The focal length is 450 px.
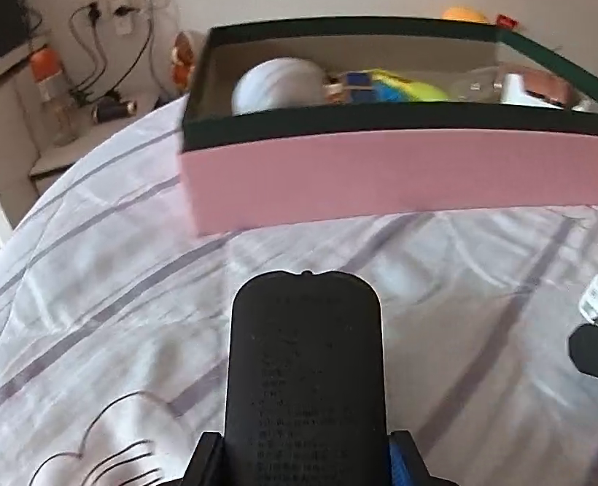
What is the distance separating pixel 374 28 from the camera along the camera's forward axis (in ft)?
1.235

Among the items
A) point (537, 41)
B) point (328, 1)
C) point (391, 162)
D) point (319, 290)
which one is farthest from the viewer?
point (537, 41)

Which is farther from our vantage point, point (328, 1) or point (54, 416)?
point (328, 1)

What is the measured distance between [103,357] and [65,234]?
9.8 cm

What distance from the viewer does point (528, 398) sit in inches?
5.22

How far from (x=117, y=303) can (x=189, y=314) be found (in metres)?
0.035

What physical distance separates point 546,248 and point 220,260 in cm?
15.5

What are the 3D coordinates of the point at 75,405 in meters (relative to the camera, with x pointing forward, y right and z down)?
(0.138, -0.080, 0.055)

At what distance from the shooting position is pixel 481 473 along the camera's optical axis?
11.3 centimetres

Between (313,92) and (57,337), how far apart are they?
160 mm

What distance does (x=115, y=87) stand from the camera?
1.230 m

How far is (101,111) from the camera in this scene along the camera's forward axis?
1104 mm

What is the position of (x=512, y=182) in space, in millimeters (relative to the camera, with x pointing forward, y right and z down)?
(216, 110, -36)

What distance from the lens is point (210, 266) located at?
0.194 m

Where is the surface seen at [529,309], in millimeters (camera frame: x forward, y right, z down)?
(166, 94, 24)

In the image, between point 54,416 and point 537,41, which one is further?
point 537,41

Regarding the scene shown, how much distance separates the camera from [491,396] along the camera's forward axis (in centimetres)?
13.5

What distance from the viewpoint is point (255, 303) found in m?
0.128

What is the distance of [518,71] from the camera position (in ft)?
0.919

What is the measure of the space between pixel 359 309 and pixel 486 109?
0.129 m

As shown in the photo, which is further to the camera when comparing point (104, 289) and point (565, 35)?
point (565, 35)

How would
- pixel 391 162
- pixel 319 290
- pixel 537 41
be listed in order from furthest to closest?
1. pixel 537 41
2. pixel 391 162
3. pixel 319 290

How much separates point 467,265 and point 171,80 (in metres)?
1.262
